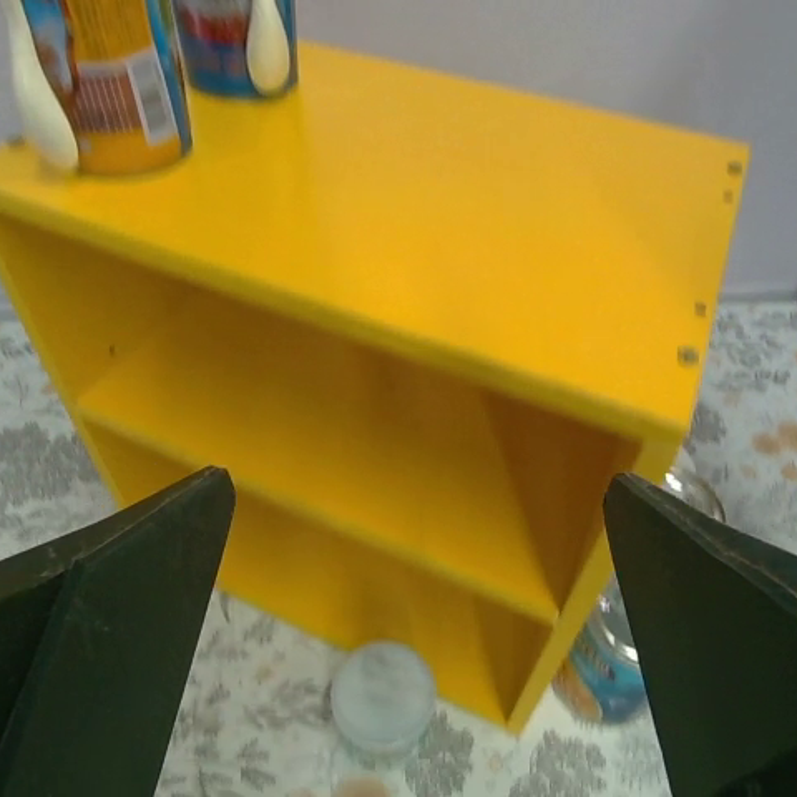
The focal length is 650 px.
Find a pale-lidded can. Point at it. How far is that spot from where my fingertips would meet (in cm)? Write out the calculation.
Where the fingertips would meet: at (410, 488), depth ≈ 14.9 cm
Pale-lidded can: at (108, 53), depth ≈ 26.6 cm
Ahead = object depth − fingertip depth = 26.6 − 14.9 = 11.7 cm
Right of the fingertips ≈ -12.8 cm
Down from the fingertips ≈ -16.6 cm
Distance = √(ahead² + right² + down²) = √(11.7² + (-12.8)² + (-16.6)²) = 24.0 cm
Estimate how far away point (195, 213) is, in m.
0.287
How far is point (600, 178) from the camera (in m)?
0.327
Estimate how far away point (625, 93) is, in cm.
65.6
